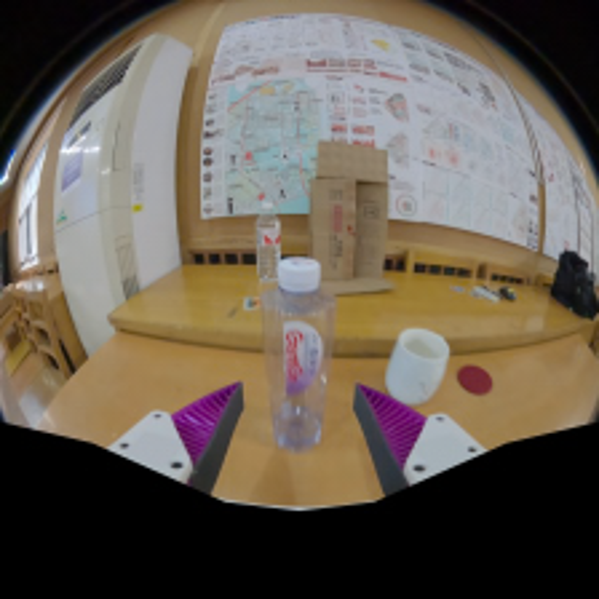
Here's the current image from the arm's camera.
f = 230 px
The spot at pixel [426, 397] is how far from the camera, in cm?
About 29.7 cm from the camera.
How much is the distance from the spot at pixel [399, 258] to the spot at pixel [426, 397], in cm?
64.9 cm
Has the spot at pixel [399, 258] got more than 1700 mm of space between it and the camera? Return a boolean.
False
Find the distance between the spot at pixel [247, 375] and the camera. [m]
It's 0.383 m away.
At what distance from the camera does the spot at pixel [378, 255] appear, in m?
About 0.674 m.
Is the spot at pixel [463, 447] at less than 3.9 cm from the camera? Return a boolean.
False
